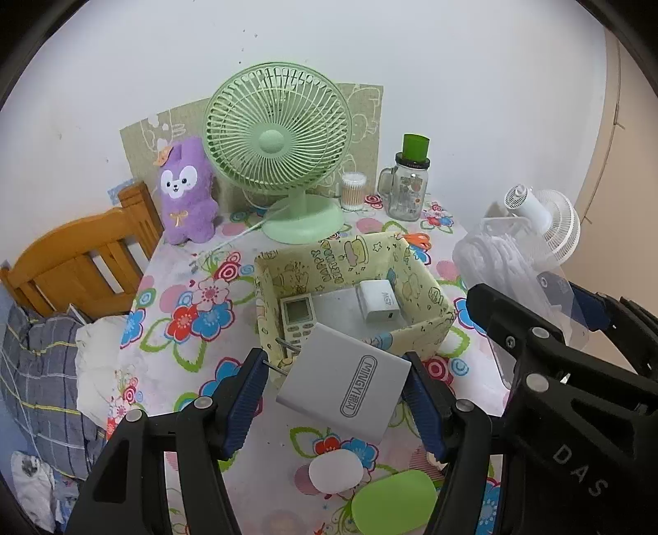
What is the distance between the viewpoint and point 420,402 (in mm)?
86

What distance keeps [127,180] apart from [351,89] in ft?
1.853

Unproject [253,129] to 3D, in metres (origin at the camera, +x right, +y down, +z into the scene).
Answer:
(-0.103, -0.208, 0.274)

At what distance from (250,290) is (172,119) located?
0.419m

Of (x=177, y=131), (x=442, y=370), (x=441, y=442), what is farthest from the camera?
(x=177, y=131)

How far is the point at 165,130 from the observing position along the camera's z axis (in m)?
0.380

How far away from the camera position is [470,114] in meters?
0.486

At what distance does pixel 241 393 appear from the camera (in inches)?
3.26

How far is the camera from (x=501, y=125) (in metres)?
0.509

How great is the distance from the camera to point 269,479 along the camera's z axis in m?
0.212

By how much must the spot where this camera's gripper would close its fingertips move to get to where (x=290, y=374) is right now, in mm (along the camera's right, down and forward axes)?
(-16, 0, -34)

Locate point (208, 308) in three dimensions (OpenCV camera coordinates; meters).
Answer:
(-0.199, 0.033, 0.372)

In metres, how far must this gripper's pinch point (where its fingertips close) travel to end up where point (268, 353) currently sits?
0.102

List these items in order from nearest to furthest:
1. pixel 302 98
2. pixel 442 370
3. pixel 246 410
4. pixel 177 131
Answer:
pixel 246 410 < pixel 302 98 < pixel 442 370 < pixel 177 131

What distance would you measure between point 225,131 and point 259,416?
37.4 cm

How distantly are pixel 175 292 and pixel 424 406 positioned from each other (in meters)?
0.447

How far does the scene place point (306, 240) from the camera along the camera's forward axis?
18.88 inches

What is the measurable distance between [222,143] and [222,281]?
0.760 ft

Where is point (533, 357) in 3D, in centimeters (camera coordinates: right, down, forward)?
(6.6, 2.3, 6.1)

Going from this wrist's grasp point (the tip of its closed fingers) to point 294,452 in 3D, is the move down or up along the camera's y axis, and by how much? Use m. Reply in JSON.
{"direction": "down", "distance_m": 0.148}

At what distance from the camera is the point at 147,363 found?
297 mm

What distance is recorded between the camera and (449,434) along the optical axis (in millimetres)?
64

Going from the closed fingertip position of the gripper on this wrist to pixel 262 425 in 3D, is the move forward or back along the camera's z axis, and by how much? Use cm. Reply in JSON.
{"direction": "forward", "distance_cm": 12.5}

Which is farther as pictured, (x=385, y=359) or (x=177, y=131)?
(x=177, y=131)

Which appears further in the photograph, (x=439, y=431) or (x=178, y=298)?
(x=178, y=298)

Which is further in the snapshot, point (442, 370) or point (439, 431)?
point (442, 370)

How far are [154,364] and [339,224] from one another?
0.429 metres
